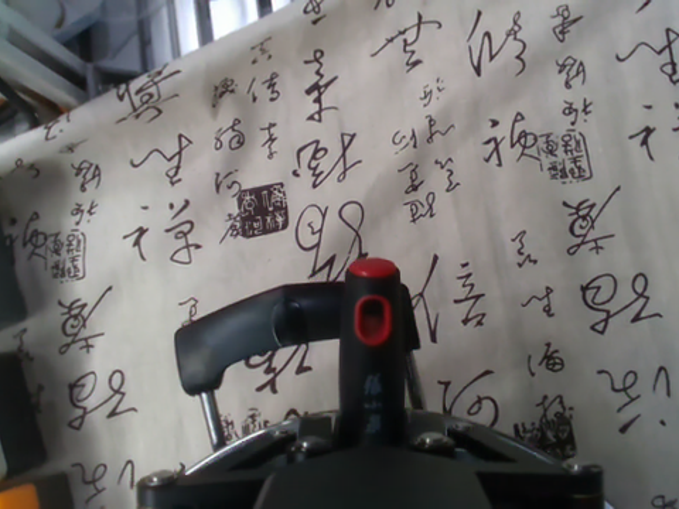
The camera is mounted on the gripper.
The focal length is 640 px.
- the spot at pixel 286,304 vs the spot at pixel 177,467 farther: The spot at pixel 177,467
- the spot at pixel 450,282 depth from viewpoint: 0.371 m
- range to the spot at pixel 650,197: 0.360 m
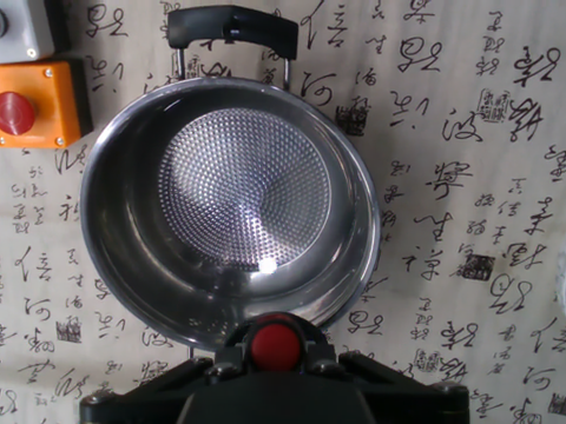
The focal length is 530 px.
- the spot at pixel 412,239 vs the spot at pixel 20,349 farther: The spot at pixel 20,349
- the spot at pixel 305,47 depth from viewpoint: 0.516 m
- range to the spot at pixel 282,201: 0.574 m
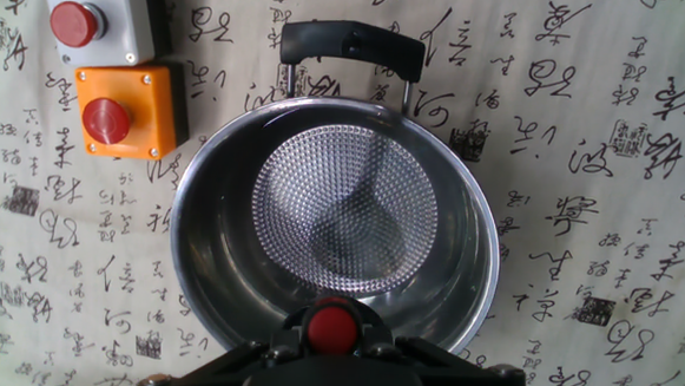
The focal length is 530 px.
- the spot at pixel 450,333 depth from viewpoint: 0.477 m
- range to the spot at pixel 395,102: 0.493 m
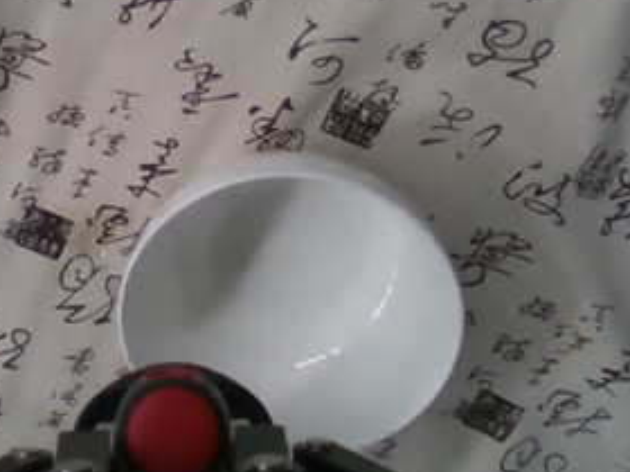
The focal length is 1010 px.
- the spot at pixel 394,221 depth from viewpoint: 0.572 m
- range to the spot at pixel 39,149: 0.582 m
